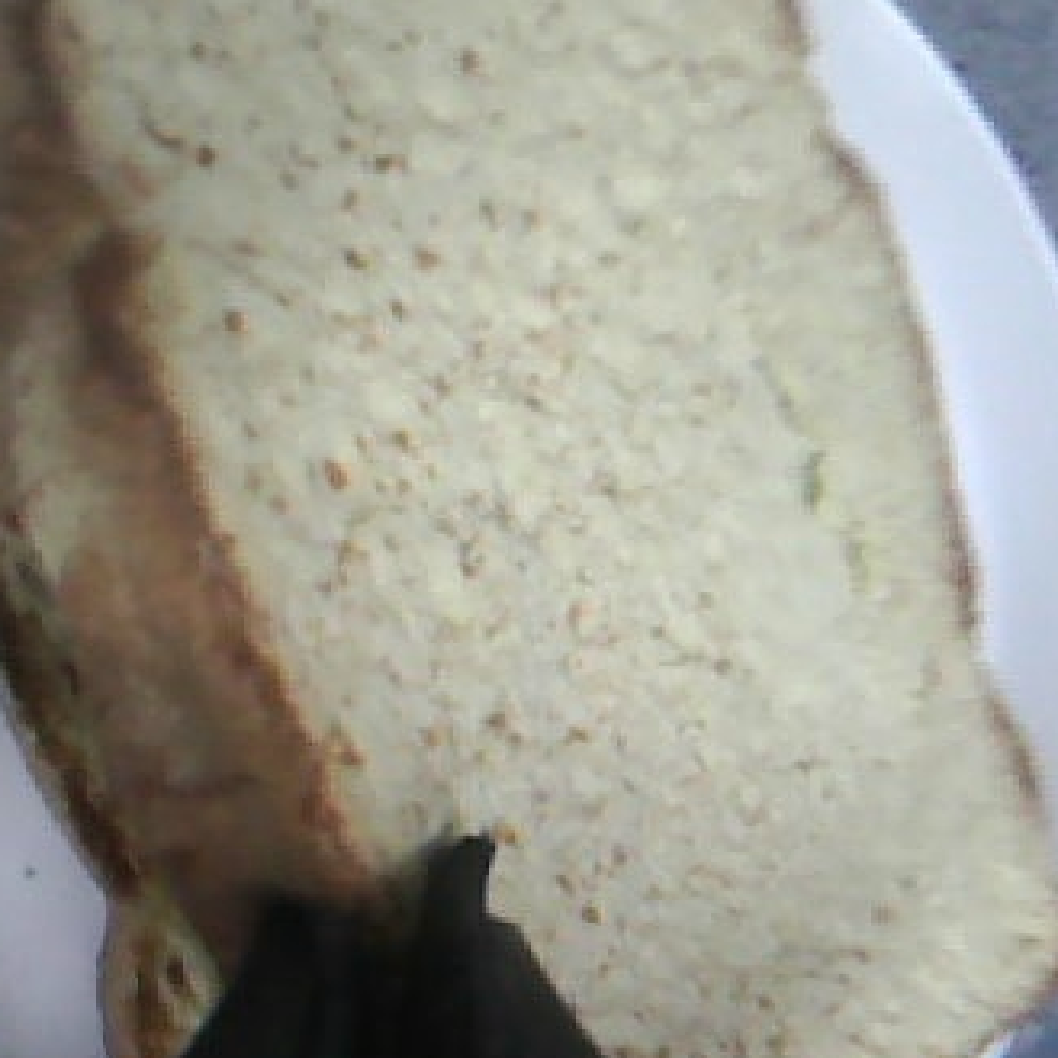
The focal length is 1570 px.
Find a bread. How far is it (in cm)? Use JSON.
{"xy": [435, 438], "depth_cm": 13.7}
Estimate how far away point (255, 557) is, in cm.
12.0
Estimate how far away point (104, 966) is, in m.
0.174
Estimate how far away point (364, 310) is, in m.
0.130
